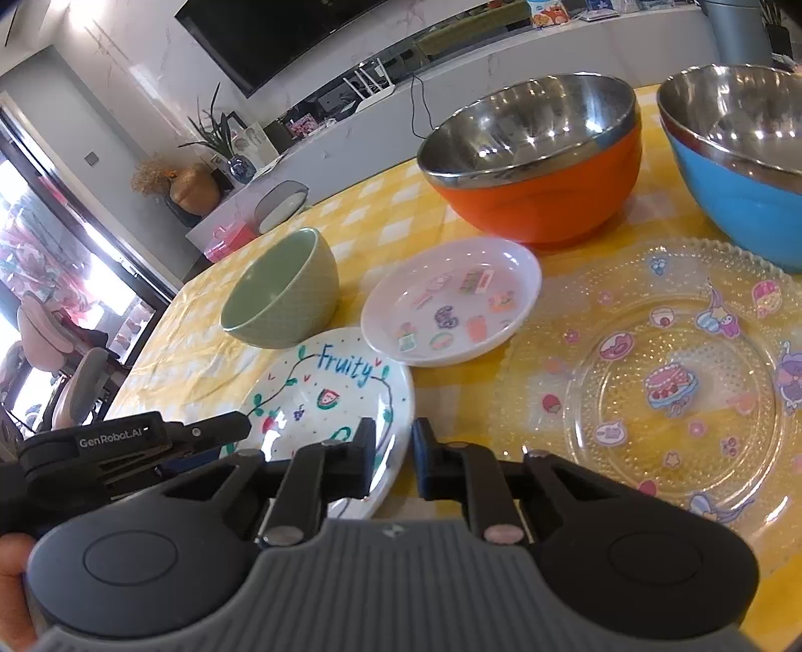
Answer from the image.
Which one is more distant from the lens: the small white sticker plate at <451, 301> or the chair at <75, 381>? the chair
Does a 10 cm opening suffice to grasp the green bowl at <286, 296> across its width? yes
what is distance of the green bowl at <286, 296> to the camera 21.4 cm
